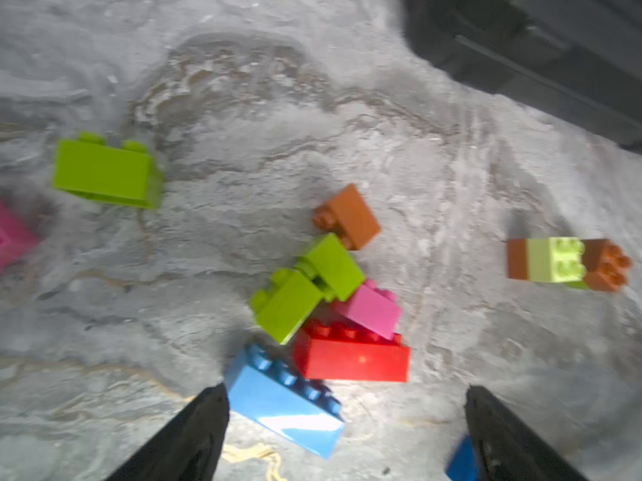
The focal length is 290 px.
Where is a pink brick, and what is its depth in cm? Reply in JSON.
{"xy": [371, 310], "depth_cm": 16.9}
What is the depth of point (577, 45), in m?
0.19
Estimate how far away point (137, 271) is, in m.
0.15
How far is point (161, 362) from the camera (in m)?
0.15
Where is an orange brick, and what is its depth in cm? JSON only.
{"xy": [348, 217], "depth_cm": 16.4}
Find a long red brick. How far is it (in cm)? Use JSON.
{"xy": [353, 359], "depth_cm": 16.2}
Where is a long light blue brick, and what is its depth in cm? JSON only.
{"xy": [284, 398], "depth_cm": 14.7}
